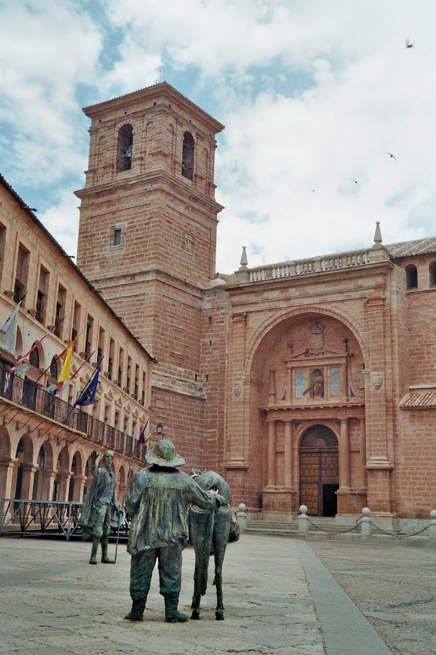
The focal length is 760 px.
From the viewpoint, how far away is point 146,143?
4128cm

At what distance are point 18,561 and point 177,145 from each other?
33.7 metres

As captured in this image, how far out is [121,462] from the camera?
32.6m

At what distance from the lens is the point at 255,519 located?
1430 inches

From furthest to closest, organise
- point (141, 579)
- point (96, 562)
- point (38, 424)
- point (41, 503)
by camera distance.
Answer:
point (38, 424) → point (41, 503) → point (96, 562) → point (141, 579)

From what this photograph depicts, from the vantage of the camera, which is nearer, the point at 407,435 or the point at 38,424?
the point at 38,424

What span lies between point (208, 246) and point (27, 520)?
2536 cm

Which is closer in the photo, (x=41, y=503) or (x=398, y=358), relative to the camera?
(x=41, y=503)

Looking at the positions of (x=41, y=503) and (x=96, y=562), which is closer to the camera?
(x=96, y=562)

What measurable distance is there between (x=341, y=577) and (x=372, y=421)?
21.4m

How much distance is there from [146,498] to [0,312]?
13580 millimetres

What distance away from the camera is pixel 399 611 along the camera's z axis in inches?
324

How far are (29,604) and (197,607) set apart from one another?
1.52 metres

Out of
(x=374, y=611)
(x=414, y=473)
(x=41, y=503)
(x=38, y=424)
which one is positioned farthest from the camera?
(x=414, y=473)

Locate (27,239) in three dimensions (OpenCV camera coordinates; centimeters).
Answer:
(-544, -250, 2159)

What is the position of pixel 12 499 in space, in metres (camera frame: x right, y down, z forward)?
(-4.78, 4.00, 17.61)

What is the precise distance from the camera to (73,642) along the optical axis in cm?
527

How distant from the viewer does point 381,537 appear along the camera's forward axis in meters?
29.7

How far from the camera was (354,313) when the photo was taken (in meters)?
35.7

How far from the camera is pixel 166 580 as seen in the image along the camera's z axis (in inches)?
260

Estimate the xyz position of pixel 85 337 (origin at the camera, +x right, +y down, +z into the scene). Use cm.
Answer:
(-484, 38, 2767)

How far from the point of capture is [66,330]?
82.2 ft

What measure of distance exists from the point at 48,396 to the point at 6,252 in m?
4.37
